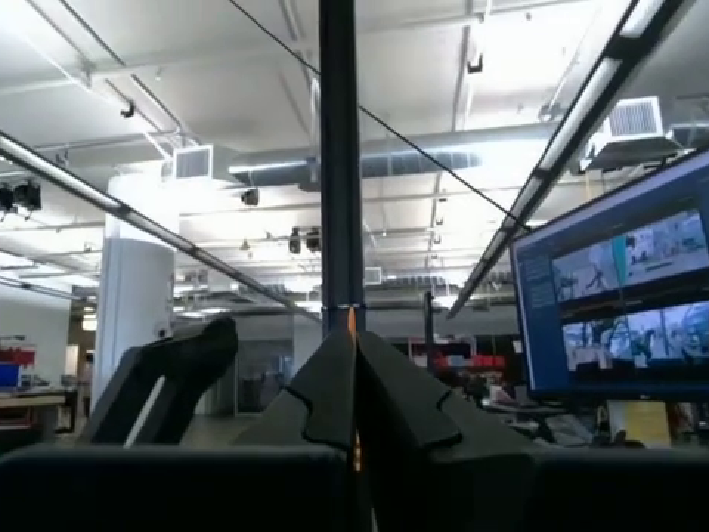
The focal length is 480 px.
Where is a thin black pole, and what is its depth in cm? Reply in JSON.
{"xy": [343, 244], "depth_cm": 45.9}
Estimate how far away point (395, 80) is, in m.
3.238
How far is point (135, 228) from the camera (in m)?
3.822
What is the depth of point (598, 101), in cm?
217.6
